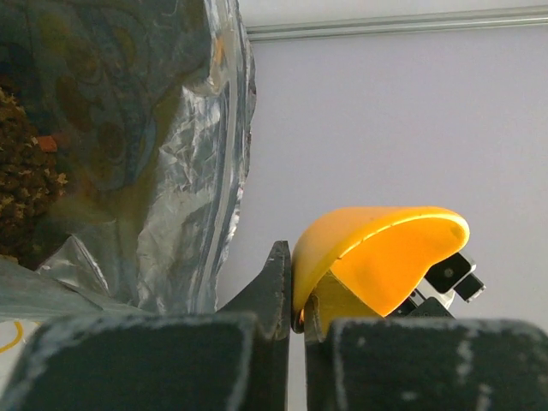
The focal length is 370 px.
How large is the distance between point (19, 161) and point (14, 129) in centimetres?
2.0

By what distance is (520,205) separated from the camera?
0.736 metres

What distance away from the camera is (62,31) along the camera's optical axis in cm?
20.8

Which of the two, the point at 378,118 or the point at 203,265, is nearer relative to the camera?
the point at 203,265

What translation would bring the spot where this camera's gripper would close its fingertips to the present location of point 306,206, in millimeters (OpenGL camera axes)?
(67, 16, -721)

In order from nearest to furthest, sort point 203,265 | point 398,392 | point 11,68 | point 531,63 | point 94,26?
point 398,392 → point 203,265 → point 94,26 → point 11,68 → point 531,63

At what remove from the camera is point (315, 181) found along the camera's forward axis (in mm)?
870

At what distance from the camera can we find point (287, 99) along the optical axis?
0.913 m

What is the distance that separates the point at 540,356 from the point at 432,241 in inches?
4.00

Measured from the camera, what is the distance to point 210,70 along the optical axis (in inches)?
6.65

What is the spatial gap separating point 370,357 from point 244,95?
0.503 feet

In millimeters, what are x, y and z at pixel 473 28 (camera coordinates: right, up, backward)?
(458, 405, -802)

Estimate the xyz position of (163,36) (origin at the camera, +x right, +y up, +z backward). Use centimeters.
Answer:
(-5.2, 8.0, -17.9)

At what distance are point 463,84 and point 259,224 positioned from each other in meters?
0.571

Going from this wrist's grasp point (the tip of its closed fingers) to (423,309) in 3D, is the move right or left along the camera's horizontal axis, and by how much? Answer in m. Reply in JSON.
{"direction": "right", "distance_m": 0.121}

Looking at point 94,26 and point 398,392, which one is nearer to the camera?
point 398,392

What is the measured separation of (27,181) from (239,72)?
144 mm

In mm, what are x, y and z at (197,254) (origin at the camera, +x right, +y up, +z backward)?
(-36, -23, -179)

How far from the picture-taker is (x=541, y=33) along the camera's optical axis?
0.758 metres

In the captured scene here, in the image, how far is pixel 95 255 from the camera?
0.207m

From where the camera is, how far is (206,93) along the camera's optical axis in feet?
0.576

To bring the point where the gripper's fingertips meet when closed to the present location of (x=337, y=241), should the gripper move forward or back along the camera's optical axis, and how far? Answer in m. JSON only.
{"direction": "back", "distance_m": 0.054}

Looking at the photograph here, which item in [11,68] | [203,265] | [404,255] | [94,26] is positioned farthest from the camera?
[11,68]

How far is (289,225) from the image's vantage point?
87.6 centimetres

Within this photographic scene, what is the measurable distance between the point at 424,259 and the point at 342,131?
764 millimetres

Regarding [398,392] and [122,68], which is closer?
[398,392]

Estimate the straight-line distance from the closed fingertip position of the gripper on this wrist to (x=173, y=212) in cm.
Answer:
7.2
